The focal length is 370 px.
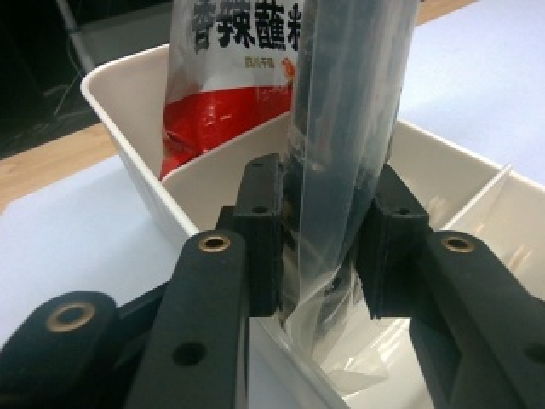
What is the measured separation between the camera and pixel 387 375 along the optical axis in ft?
0.551

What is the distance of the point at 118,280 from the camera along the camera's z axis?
0.216 metres

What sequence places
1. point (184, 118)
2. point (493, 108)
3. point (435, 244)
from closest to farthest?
point (435, 244) < point (184, 118) < point (493, 108)

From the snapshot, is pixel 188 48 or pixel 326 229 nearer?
pixel 326 229

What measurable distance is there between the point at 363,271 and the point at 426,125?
249 mm

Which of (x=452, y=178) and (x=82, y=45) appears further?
(x=82, y=45)

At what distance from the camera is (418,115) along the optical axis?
1.029 ft

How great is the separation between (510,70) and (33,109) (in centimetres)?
159.9

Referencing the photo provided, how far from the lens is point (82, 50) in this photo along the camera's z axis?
1.404 meters

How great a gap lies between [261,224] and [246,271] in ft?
0.045

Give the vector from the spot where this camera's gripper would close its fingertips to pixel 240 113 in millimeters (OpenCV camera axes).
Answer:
(-27, -44, 91)

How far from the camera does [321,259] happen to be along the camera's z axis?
0.300ft

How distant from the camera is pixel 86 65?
143.5 cm

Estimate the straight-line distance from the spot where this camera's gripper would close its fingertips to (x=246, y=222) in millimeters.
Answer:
30

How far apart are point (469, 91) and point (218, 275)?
35.2cm

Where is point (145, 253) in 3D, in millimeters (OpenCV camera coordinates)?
(-77, 30, 230)

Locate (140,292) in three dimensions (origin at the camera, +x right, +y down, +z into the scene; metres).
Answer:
(-0.073, 0.048, 0.208)

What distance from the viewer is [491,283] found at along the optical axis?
62 millimetres

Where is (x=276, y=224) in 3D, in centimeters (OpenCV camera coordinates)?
(0.1, 0.4, 8.4)

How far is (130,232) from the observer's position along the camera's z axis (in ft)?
0.799

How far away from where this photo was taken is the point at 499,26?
443mm

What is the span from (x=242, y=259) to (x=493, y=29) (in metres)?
0.512

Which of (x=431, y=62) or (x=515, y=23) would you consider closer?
(x=431, y=62)

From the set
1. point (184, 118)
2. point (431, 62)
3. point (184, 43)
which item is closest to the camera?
point (184, 43)

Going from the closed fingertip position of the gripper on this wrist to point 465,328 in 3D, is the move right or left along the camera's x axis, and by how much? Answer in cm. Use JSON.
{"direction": "right", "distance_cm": 2.0}

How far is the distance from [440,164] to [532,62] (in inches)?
11.09

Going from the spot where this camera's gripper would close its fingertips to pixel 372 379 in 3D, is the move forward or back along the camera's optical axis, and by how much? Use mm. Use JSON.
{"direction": "forward", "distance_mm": 60}
